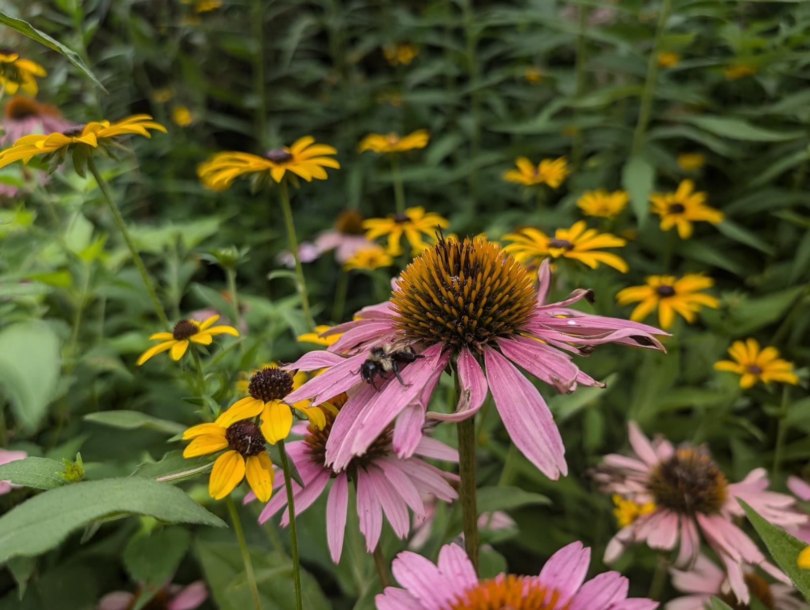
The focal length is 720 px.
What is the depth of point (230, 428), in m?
0.201
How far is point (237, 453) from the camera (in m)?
0.197
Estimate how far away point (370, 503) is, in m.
0.206
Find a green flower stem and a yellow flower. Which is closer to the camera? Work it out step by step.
Green flower stem: pixel (128, 241), depth ~ 24.3 cm
Yellow flower: pixel (270, 163), depth ~ 27.3 cm
Depths: 24.3 < 27.3
Answer: green flower stem
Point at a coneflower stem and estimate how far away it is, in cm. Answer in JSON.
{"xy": [468, 482], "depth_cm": 19.3}
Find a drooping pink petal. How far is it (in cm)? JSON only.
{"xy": [526, 416], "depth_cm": 17.7}
